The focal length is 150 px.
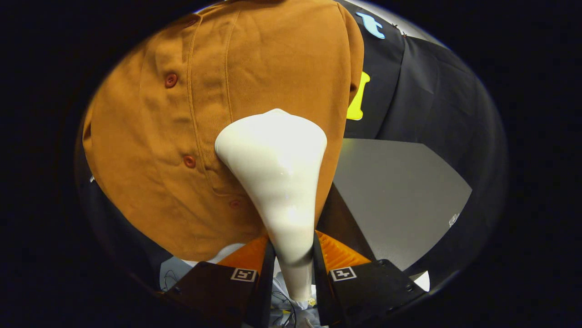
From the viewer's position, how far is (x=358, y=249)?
14.6 cm

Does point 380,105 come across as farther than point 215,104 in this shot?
Yes

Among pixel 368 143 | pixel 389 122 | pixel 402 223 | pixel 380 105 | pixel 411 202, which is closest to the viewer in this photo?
pixel 402 223

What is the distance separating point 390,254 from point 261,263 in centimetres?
14.4

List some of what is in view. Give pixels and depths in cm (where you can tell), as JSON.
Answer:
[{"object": "white garment steamer", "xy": [277, 168]}, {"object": "brown button-up shirt", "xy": [218, 113], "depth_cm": 11.2}]

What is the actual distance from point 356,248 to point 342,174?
131 mm

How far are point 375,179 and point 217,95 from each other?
261 mm

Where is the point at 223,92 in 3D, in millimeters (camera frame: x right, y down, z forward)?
(-63, -79, 104)

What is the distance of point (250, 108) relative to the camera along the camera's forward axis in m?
0.120

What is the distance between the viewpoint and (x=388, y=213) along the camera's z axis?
171mm

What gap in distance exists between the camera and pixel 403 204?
0.609 feet

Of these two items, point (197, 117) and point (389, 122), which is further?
point (389, 122)

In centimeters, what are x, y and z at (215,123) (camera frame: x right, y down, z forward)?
(-7.1, -4.8, 11.5)

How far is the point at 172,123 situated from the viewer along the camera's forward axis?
10.1 cm

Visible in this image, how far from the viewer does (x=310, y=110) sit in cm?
13.8

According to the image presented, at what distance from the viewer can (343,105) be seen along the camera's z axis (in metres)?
0.143

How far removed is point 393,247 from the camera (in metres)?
0.125

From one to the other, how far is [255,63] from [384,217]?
0.824 feet
